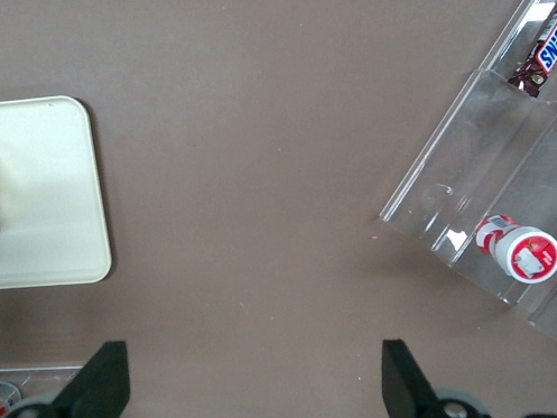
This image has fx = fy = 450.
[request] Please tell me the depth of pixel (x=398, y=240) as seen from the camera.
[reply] 59.2 cm
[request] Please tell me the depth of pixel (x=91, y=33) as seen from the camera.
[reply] 56.5 cm
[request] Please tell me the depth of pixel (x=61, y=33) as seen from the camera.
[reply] 56.8 cm
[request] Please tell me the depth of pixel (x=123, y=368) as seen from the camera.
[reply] 14.1 cm
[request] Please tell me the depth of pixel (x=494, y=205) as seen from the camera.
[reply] 56.9 cm
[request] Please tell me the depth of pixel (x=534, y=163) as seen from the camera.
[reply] 55.4 cm
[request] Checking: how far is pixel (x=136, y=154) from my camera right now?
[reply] 59.2 cm
